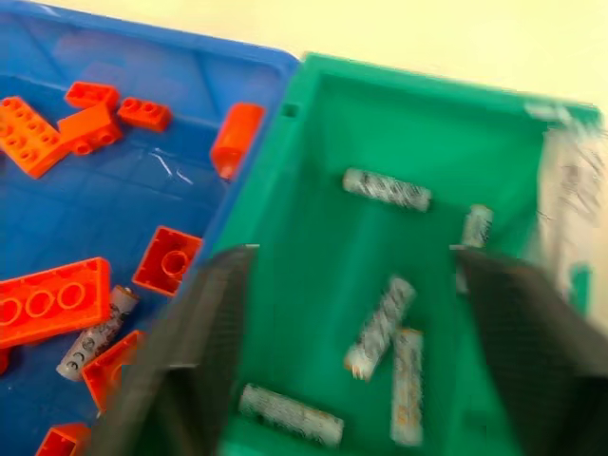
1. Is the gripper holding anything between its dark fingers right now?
No, nothing
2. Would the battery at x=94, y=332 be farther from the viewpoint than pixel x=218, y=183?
No.
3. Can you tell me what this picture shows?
A gripper's blurry dark fingers reach over a green bin of small grey cylinders, beside a blue bin holding orange-red toy bricks and another grey cylinder.
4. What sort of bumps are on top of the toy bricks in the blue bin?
Round studs
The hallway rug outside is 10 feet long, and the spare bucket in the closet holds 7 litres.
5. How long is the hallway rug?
10 feet
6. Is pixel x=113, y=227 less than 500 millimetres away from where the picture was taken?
Yes.
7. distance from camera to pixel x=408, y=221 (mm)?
213
